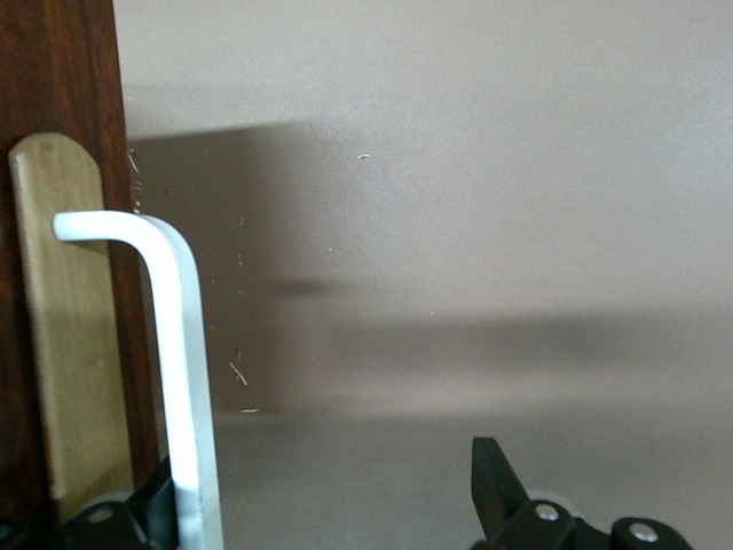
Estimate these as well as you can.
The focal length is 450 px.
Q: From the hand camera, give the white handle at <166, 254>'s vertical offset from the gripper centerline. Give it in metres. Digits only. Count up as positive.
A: +0.073
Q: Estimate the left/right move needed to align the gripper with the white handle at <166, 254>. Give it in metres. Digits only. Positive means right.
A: -0.040
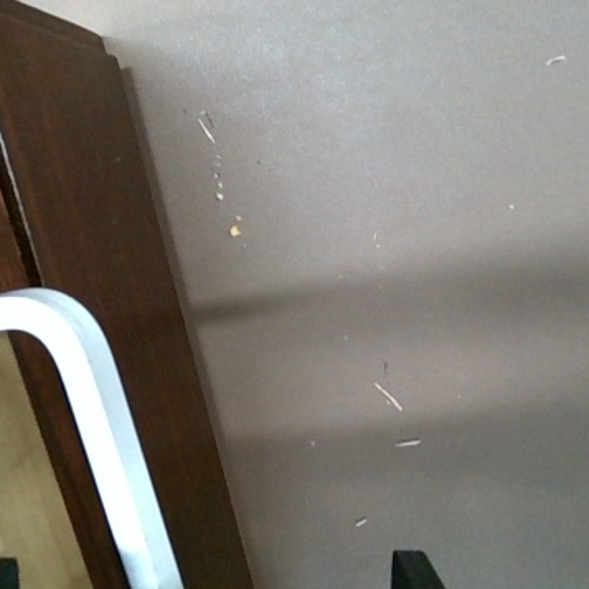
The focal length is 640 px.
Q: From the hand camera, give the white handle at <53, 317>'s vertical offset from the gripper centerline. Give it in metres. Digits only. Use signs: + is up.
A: +0.066
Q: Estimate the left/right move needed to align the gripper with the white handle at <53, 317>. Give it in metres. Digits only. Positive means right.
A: -0.031
